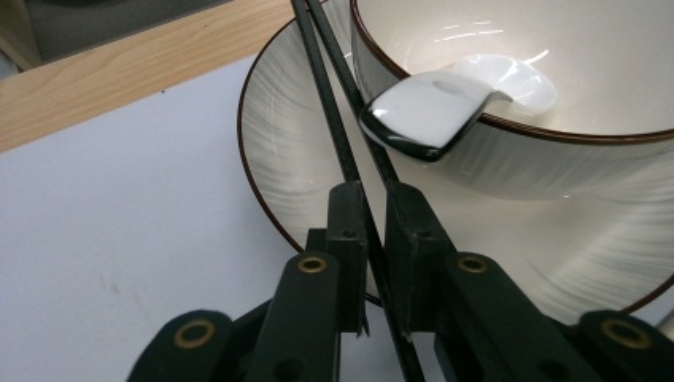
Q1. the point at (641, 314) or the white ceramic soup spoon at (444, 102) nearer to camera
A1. the white ceramic soup spoon at (444, 102)

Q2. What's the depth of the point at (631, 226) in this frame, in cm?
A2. around 12.4 cm

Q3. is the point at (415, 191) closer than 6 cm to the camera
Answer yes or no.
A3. no

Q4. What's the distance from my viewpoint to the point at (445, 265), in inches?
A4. around 2.7 in

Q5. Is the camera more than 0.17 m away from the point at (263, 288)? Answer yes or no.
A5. no

